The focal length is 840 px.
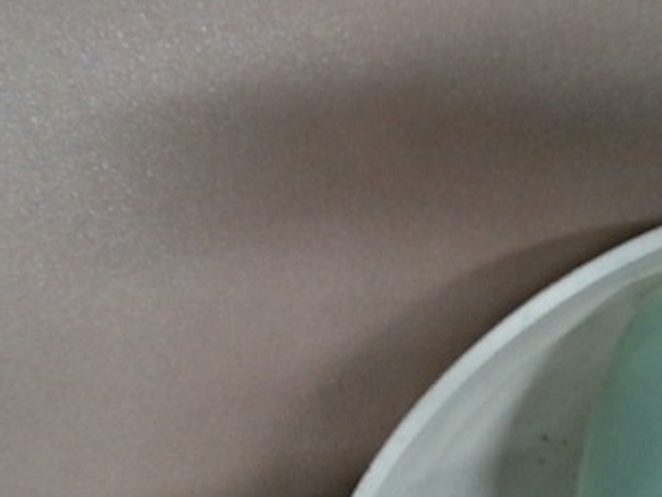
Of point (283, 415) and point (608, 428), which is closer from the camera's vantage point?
point (608, 428)

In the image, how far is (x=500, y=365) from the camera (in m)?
0.149

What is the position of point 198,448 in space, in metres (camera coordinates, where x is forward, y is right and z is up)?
(0.169, -0.027, -0.040)

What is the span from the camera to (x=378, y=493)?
0.143m

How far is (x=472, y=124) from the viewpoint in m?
0.159

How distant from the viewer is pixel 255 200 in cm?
16.3

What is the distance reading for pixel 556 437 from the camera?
0.161 meters

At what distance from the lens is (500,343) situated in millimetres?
143

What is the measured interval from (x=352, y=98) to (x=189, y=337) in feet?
0.182

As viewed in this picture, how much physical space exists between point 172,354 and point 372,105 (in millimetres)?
62

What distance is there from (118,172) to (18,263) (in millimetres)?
27

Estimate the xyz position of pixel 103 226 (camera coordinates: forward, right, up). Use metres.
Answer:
(0.165, -0.043, 0.004)

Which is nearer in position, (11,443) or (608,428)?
(608,428)

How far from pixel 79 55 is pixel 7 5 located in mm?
15

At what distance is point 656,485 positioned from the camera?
0.460 feet

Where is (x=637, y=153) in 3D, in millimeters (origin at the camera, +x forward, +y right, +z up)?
(158, 58, 18)

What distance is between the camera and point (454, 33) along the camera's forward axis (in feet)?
0.515

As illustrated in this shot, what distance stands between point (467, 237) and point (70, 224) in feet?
0.249

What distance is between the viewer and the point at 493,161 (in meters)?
0.160

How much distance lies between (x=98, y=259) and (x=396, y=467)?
0.229 ft
